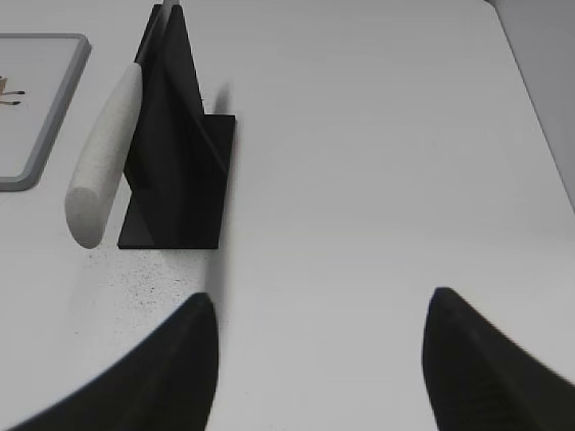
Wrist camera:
how much further forward from the fingertips to the handle
Answer:
Around 14.2 cm
Which direction, left or right, aligns the end effector with the handle?
Answer:
Left
